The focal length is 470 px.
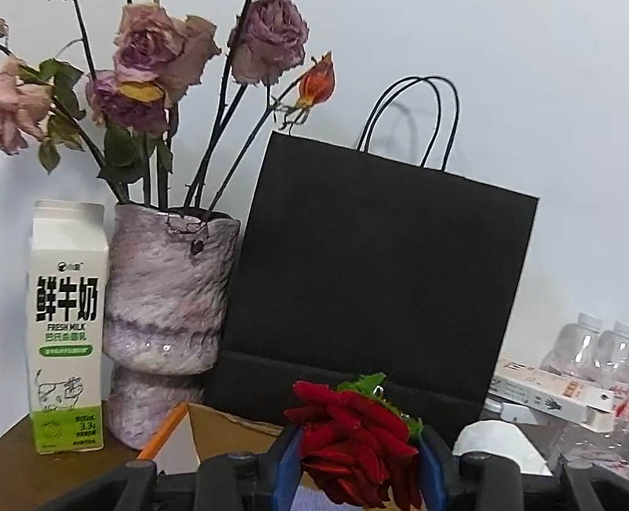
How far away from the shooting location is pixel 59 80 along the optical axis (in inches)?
14.63

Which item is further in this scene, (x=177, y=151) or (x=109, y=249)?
(x=177, y=151)

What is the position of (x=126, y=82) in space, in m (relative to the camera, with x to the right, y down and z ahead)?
(-0.132, -0.124, 0.294)

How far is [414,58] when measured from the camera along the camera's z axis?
493mm

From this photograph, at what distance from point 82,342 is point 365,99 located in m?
0.381

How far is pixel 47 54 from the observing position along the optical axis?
1.629 feet

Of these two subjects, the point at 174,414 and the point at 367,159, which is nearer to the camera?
the point at 174,414

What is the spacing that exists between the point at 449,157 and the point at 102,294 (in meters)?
0.387

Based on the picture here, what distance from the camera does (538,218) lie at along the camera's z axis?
0.507 meters

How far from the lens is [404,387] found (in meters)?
0.410

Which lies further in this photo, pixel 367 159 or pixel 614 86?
pixel 614 86

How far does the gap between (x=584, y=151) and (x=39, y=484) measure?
682 millimetres

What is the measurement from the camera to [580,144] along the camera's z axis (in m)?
0.496

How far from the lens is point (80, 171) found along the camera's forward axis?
512 mm

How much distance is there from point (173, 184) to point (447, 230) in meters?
0.308

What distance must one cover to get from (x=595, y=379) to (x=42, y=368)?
2.000ft

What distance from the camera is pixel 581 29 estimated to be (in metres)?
0.480

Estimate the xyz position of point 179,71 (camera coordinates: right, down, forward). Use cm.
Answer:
(-9.9, -13.4, 31.0)

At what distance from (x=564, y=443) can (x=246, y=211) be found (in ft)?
1.539

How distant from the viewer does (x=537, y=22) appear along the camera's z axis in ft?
1.581

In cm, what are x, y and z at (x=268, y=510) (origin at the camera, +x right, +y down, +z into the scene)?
(-1.1, 5.6, 9.3)
